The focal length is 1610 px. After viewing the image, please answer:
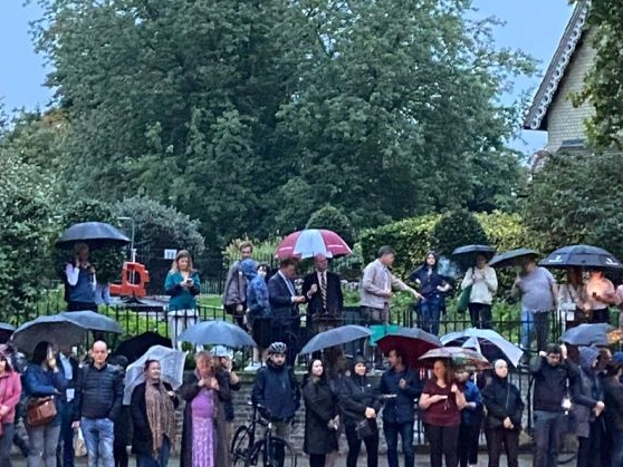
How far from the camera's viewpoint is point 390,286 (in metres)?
24.2

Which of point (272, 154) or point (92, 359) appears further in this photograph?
point (272, 154)

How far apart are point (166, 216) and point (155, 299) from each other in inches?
397

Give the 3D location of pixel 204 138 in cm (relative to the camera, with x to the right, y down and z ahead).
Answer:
(-339, -302, 5124)

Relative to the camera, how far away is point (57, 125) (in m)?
76.2

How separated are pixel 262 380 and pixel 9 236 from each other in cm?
546

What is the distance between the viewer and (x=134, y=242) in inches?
1653

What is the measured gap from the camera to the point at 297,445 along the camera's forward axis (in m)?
22.6

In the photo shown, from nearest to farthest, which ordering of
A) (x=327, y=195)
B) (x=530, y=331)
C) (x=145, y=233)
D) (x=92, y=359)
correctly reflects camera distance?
(x=92, y=359) < (x=530, y=331) < (x=145, y=233) < (x=327, y=195)

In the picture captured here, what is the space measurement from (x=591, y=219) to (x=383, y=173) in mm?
18370

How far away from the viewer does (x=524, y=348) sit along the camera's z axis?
24.5m

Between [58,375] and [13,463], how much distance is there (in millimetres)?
2935

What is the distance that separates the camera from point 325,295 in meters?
23.2

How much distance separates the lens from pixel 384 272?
24.1 m

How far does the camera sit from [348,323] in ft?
77.3

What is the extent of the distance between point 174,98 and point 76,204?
25.9 m

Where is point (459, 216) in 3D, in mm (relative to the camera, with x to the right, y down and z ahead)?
(3163, -358, 34502)

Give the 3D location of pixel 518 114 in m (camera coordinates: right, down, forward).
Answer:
(7.39, -4.27, 57.63)

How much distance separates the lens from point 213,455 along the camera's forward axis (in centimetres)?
1898

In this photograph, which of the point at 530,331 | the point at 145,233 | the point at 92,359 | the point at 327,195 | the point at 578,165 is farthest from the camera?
the point at 327,195

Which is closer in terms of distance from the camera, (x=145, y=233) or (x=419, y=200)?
(x=145, y=233)

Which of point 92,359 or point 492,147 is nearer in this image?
point 92,359

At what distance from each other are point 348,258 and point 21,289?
18.9m
